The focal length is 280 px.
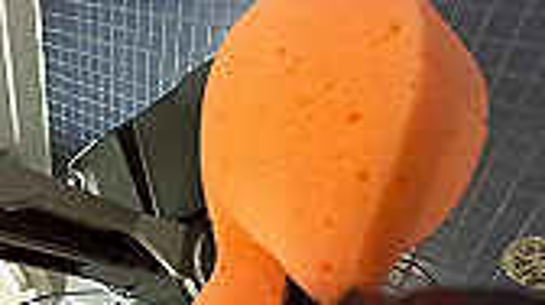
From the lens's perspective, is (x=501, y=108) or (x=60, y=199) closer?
(x=60, y=199)

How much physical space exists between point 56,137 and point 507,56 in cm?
140.4

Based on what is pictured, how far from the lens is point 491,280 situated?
61.4cm

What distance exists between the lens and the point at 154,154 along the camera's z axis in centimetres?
61.2

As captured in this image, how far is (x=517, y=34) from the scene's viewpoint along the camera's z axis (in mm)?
498

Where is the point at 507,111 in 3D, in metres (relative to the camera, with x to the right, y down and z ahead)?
(0.460, -0.082, 0.532)

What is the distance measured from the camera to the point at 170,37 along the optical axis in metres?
0.783

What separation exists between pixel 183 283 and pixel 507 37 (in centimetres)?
69.4

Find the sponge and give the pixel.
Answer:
(342, 137)

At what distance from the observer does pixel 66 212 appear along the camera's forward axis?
34.4 centimetres

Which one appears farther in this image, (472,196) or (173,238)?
(472,196)

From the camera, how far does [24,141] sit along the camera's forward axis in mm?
1062

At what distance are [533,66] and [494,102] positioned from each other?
0.260ft

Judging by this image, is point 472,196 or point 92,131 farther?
point 92,131

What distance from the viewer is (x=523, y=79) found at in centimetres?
51.0

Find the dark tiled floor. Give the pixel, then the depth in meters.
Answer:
(121, 66), 0.882 meters

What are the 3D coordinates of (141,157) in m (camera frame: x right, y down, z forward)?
(-0.268, 0.005, 0.613)

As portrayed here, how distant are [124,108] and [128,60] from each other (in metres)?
0.156

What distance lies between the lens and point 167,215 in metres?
0.603
